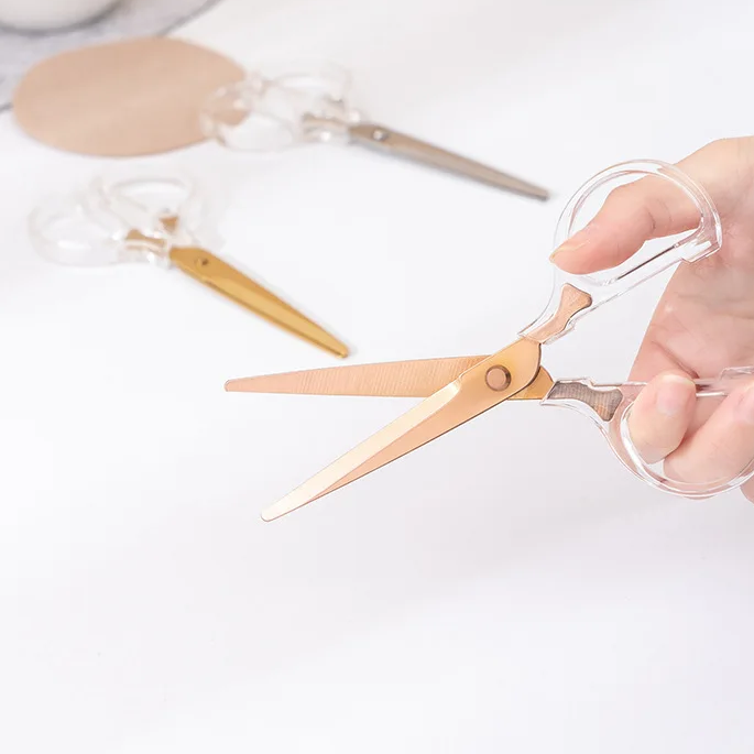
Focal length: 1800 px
* **the gold scissor blade located at <378, 379> long side:** 9.8 centimeters
* **camera-nearest of the tan leather placemat and the gold scissor blade located at <378, 379>:** the gold scissor blade
* **est. length of the tan leather placemat:** 10.0 centimeters
* **direct distance the gold scissor blade located at <378, 379>–the tan leather placemat located at <122, 96>:** 28.3 centimeters
